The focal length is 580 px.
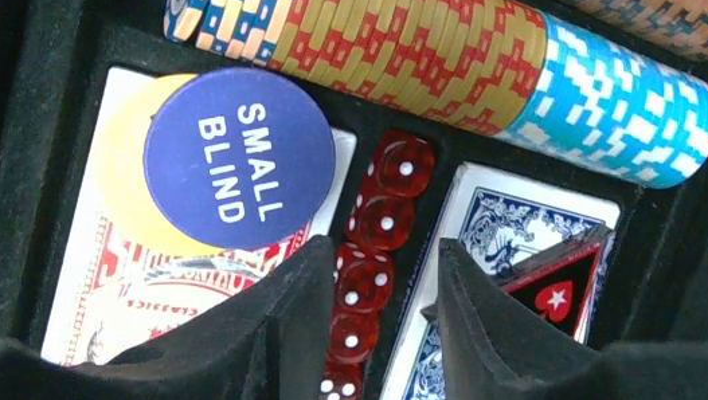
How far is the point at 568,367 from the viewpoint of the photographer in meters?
0.067

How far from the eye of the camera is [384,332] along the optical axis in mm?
189

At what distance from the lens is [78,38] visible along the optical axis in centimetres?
13.1

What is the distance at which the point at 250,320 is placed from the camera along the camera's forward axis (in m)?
0.091

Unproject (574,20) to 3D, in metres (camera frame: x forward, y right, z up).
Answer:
(0.173, 0.068, 0.056)

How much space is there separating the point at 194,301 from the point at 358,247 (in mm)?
49

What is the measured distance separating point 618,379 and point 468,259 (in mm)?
91

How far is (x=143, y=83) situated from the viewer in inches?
5.78

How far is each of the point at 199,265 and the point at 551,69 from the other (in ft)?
0.356

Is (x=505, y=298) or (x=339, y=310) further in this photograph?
(x=339, y=310)

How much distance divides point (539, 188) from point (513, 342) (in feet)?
0.387

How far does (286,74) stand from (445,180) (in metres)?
0.059

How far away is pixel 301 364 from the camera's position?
10.6 cm

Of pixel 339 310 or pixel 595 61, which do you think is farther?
pixel 339 310

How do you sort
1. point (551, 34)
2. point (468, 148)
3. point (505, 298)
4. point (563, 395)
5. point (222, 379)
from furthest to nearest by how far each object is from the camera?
point (468, 148) > point (551, 34) > point (505, 298) > point (222, 379) > point (563, 395)

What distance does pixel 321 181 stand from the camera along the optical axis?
6.20 inches

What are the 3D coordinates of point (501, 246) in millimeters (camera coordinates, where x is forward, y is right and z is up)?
(190, 49, -15)

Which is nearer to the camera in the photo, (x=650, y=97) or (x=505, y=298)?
(x=505, y=298)

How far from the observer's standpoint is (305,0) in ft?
0.433

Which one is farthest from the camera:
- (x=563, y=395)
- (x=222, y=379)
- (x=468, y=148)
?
(x=468, y=148)

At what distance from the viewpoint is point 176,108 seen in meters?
0.143

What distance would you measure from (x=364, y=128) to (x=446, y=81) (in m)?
0.031

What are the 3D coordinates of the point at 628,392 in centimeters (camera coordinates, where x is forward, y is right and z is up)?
(3.1, 1.5, -1.1)
